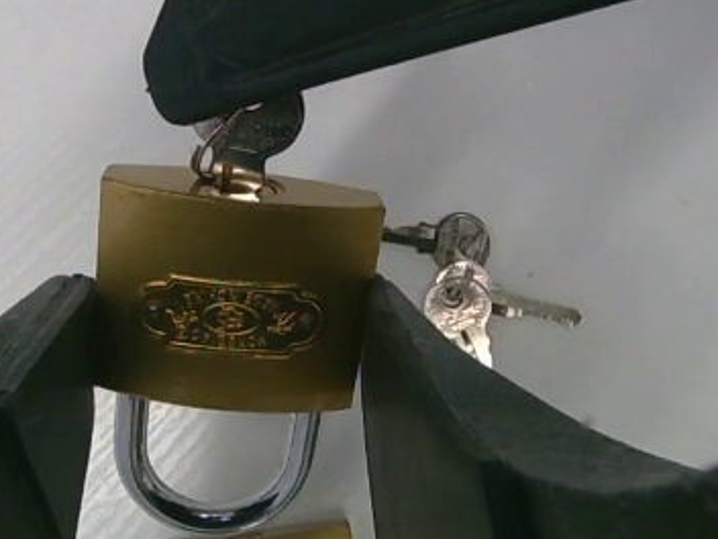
(1) Please estimate how far the key at 462,237 lies from the rectangular brass padlock at 231,297. Measure in inches.
Solution: 5.2
(2) Please work out how wide the rectangular brass padlock at 231,297 is. Measure in inches.
Solution: 1.8
(3) Which is the far one, the rectangular brass padlock at 231,297 or the key at 462,237?
Solution: key
